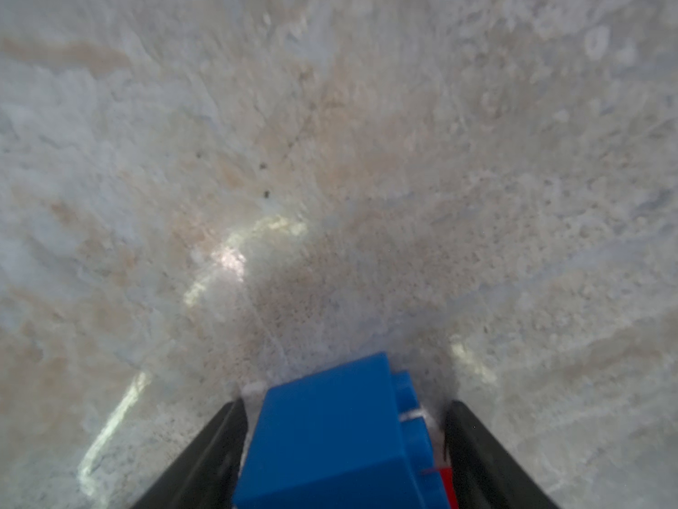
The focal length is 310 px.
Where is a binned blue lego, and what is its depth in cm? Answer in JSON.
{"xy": [335, 455], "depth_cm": 6.5}
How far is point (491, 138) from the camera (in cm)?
7.4
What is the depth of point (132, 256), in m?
0.08
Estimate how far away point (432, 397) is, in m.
0.10
